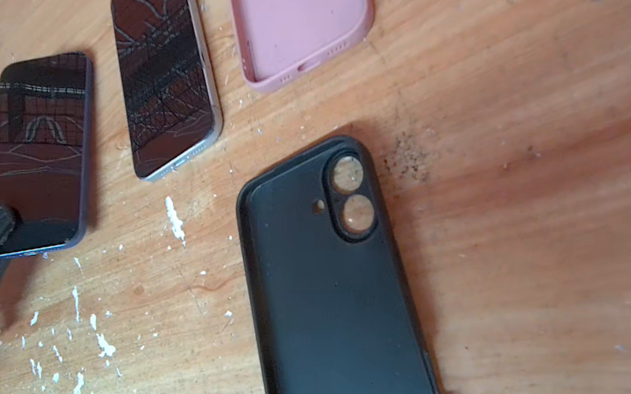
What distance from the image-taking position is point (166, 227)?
0.247m

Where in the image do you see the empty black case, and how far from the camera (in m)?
(342,337), 0.179 m

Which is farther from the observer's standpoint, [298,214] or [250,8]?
[250,8]

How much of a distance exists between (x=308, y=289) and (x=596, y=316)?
104mm

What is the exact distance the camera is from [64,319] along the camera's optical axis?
0.281m

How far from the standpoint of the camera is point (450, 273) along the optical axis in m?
0.167

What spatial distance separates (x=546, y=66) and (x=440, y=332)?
0.333ft

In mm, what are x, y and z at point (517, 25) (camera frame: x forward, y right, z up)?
(171, 78, 63)

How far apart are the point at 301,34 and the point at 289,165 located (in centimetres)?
6.6

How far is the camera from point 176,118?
24.5 cm

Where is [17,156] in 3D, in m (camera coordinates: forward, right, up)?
(0.290, -0.219, 0.028)

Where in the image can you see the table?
(605,156)

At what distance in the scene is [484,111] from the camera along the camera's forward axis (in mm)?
172

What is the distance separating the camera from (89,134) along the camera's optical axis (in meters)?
0.294

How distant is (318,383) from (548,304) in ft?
0.305

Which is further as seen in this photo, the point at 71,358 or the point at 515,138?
the point at 71,358

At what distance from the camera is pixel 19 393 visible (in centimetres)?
29.3

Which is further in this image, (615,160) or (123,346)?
(123,346)

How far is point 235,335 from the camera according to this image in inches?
8.31
